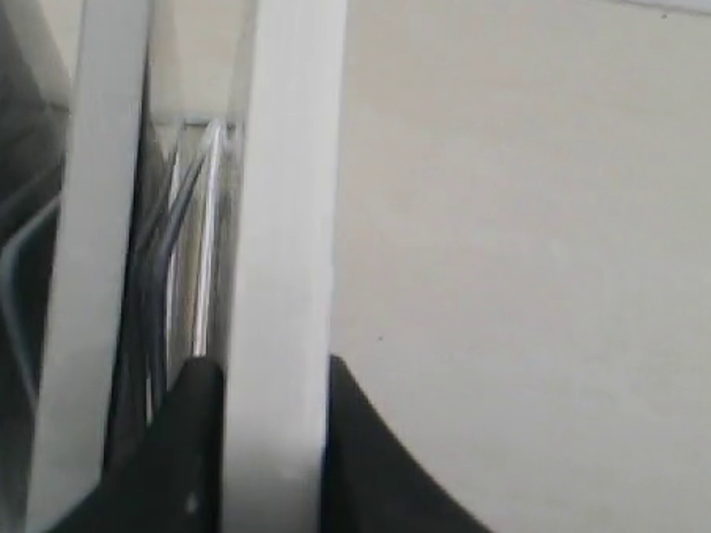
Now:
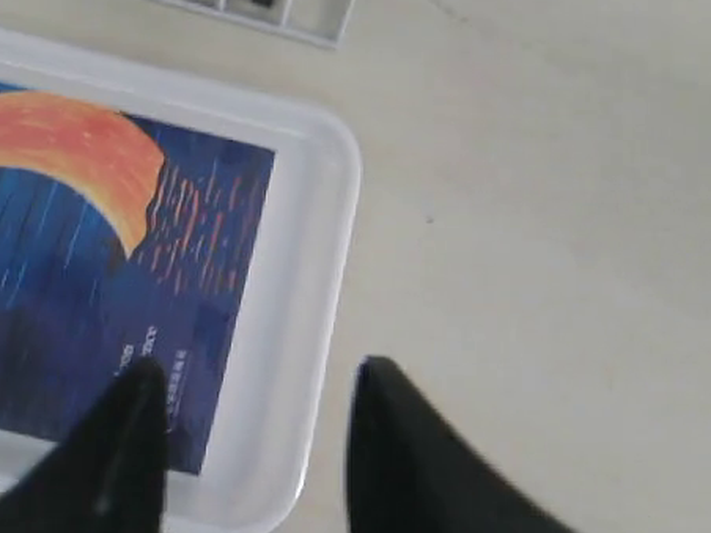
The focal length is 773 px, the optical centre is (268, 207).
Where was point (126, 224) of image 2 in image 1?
out of view
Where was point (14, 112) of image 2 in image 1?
out of view
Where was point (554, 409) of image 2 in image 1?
out of view
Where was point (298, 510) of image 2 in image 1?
out of view
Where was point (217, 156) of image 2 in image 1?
out of view
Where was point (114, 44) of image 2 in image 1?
out of view
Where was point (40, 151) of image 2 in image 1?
out of view
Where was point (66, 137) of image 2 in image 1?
out of view
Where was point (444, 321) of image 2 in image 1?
out of view
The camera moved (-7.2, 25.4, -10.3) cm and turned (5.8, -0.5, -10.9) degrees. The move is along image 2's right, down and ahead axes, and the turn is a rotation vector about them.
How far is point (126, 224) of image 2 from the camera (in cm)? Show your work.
In image 1: out of view, so can't triangulate
Estimated depth ≈ 33.5 cm
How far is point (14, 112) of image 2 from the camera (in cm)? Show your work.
In image 1: out of view, so can't triangulate
Estimated depth ≈ 35.0 cm
